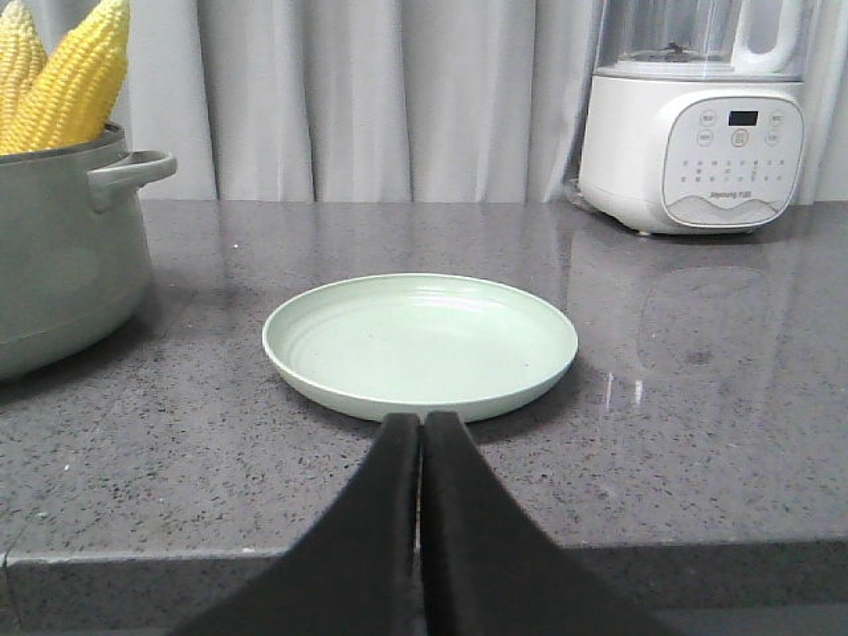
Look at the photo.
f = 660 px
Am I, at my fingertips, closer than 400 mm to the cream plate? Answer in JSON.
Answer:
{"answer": true}
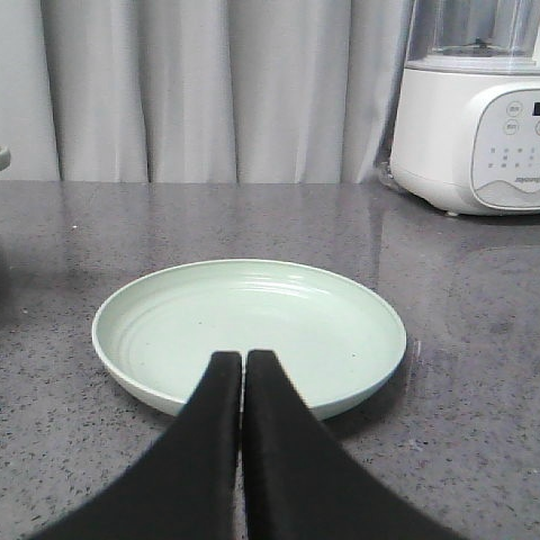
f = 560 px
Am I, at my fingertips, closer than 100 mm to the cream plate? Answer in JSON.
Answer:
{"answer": false}
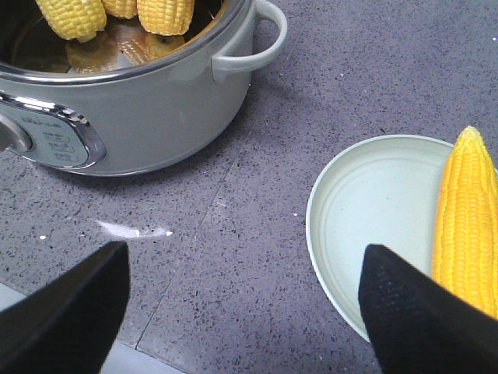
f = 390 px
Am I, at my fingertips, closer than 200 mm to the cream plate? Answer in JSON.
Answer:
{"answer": false}
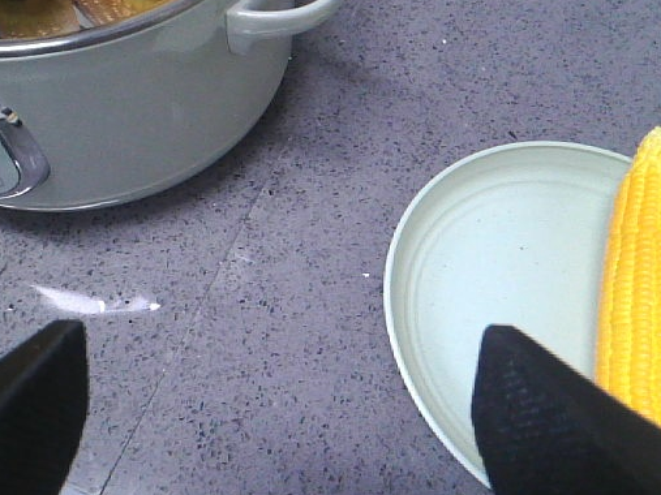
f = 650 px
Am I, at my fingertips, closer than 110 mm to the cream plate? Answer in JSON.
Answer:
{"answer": false}
